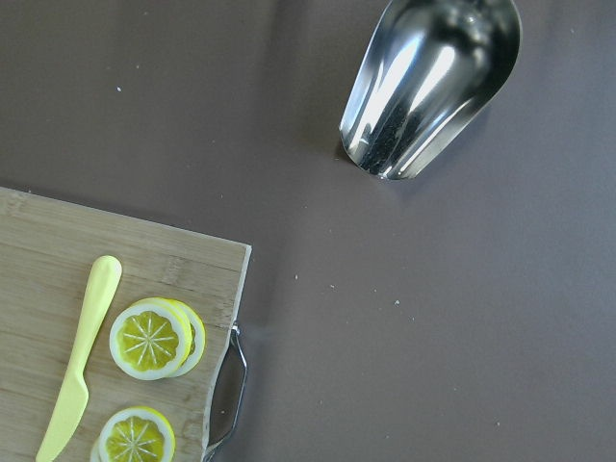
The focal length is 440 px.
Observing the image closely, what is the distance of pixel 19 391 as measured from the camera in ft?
1.128

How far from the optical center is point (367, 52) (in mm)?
311

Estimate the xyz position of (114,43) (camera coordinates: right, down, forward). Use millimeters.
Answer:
(-156, -149, 355)

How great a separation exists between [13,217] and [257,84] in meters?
0.215

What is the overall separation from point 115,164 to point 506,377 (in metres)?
0.350

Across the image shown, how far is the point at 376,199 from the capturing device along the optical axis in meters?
0.346

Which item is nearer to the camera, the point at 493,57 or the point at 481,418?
the point at 493,57

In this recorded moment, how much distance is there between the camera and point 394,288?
0.346 meters

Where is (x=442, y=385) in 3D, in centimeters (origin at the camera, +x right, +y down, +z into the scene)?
(10.3, 12.1, 34.5)

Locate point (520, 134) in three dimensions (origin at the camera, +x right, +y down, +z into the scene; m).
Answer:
(0.161, -0.073, 0.339)

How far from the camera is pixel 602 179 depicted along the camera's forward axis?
13.23 inches

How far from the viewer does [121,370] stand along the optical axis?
1.115ft

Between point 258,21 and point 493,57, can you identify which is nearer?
point 493,57

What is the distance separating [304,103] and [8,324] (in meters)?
0.288

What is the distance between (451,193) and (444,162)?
2.5cm

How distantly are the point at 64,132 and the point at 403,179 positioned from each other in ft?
0.898

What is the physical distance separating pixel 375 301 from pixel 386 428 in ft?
0.326

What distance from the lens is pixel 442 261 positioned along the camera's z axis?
34.4cm

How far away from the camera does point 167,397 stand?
33.9 cm

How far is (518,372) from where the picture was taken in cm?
34.1
